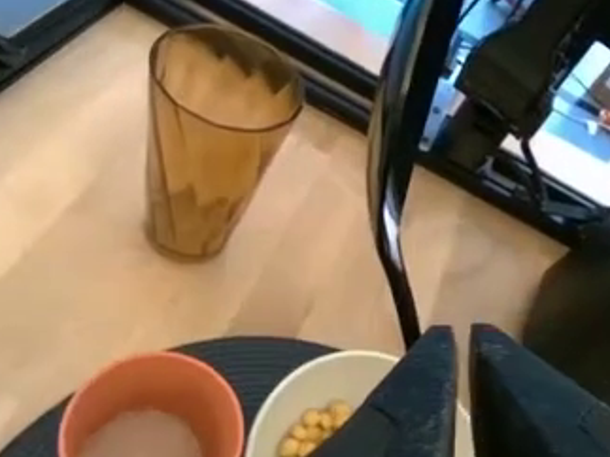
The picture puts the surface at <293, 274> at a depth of 49.4 cm.
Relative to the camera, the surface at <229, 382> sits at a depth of 42.3 cm.
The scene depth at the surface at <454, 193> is 61.1 cm.
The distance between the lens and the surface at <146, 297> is 44.7 cm.
